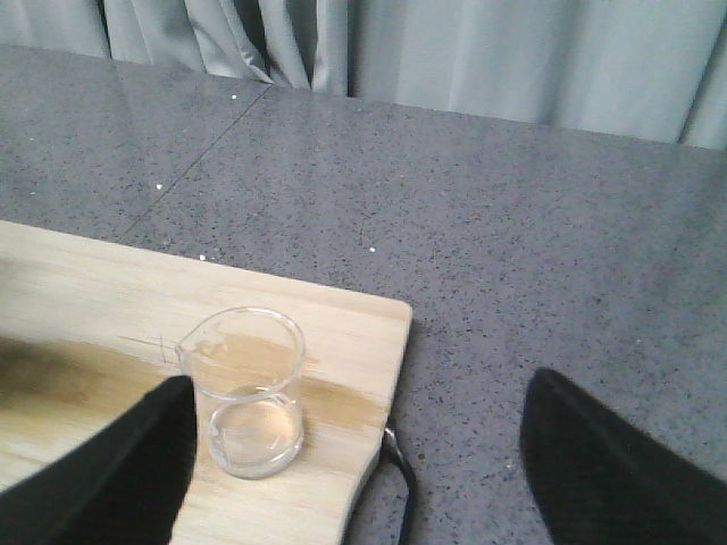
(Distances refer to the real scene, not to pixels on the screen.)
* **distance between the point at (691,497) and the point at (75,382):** 28.2cm
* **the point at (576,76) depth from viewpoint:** 56.3cm
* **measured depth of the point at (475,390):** 31.1cm
